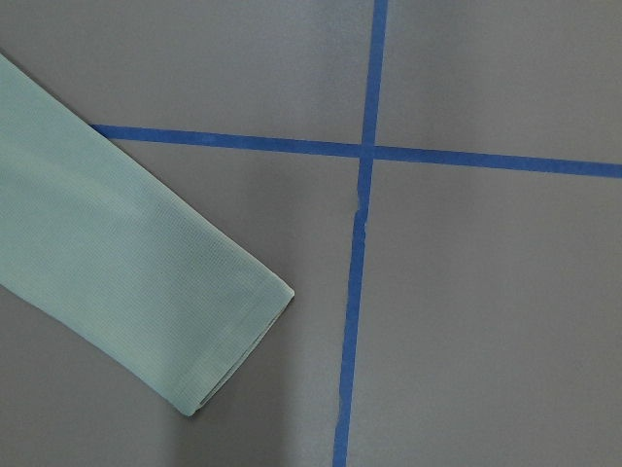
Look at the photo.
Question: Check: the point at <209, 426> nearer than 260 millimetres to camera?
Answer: No.

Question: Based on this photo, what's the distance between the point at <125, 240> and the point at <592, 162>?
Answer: 356 millimetres.

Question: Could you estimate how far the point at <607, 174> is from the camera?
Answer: 331 millimetres.

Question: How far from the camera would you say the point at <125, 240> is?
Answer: 346 millimetres.

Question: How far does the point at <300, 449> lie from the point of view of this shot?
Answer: 339 millimetres.

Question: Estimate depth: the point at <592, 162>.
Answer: 332 millimetres.

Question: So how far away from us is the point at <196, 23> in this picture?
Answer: 346 millimetres.

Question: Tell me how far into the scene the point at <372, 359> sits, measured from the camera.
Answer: 337 millimetres.

